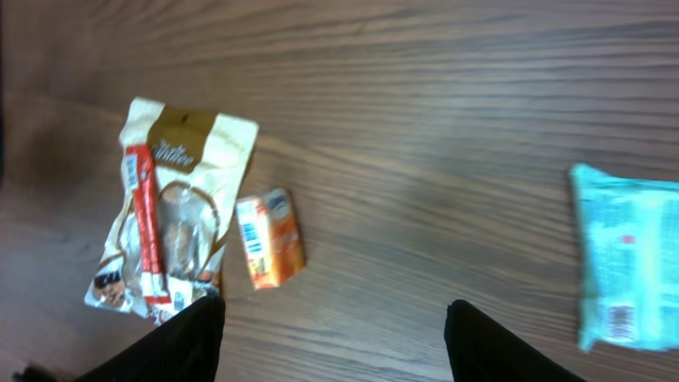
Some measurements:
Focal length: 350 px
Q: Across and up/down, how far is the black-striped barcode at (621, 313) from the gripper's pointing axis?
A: Right 18.5 cm, down 9.5 cm.
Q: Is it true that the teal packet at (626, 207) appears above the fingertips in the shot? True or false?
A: True.
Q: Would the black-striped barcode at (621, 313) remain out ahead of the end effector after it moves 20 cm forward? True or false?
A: False.
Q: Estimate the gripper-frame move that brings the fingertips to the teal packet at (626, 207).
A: Right 17.9 cm, down 2.7 cm, forward 11.7 cm.
